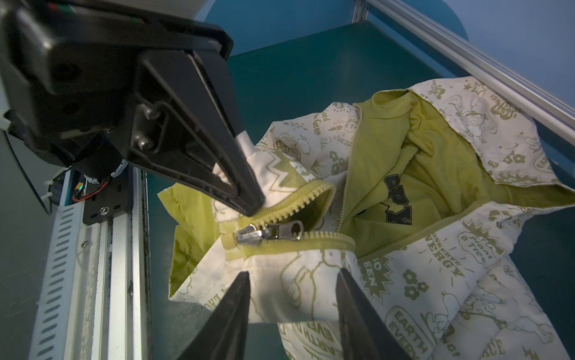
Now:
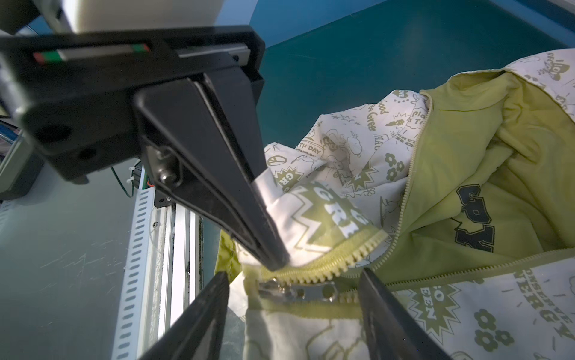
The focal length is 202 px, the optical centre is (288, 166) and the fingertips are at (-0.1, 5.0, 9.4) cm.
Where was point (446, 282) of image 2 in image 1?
[382, 253]
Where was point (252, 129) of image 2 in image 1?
[231, 98]
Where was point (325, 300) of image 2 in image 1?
[293, 238]
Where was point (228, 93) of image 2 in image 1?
[212, 68]
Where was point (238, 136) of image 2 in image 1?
[222, 101]
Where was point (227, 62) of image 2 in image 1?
[209, 47]
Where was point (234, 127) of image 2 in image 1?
[218, 94]
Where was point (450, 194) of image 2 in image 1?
[379, 183]
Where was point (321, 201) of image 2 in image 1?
[287, 159]
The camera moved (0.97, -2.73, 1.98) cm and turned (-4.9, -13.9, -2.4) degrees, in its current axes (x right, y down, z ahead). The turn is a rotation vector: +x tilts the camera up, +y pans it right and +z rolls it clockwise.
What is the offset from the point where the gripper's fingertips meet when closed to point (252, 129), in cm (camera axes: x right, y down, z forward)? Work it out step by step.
Same point in image 1: (231, 98)
Lens distortion: small
With the camera's turn undone = (231, 98) rotated by (4.9, 13.9, 2.4) degrees = (284, 80)
Shift in y = 80 - 129 = -49 px
Pixels from centre = 80 - 166 = -86 px
Depth = (focal length * move down - pixels from centre * move ahead) / shift = (202 * (-2.73) - (-86) * 1.98) / (-49) = (-551.46 - (-170.28)) / (-49) = -381.18 / (-49) = 7.8 cm
Right of the camera = (x - centre x) * depth / focal length = (252 - 288) * 7.8 / 202 = -1.4 cm
Down from the camera = (y - centre y) * depth / focal length = (129 - 166) * 7.8 / 202 = -1.4 cm
From the fingertips = (right, down, depth) - fingertips = (-1.4, -1.4, 7.8) - (-0.1, 5.0, 9.4) = (-1.3, -6.4, -1.6) cm
If I closed now, would that point be between the fingertips? no
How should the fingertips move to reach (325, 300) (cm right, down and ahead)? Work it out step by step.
Same point in image 1: (293, 238)
Lens distortion: small
With the camera's turn undone = (293, 238) rotated by (4.9, 13.9, 2.4) degrees = (340, 222)
Shift in y = 222 - 300 = -78 px
Pixels from centre = 222 - 166 = 56 px
Depth = (focal length * move down - pixels from centre * move ahead) / shift = (202 * (-2.73) - 56 * 1.98) / (-78) = (-551.46 - 110.88) / (-78) = -662.34 / (-78) = 8.5 cm
Right of the camera: about 1.5 cm
Down from the camera: about 5.3 cm
From the fingertips = (right, down, depth) - fingertips = (1.5, 5.3, 8.5) - (-0.1, 5.0, 9.4) = (1.6, 0.3, -0.9) cm
If I closed now, would that point be between the fingertips? yes
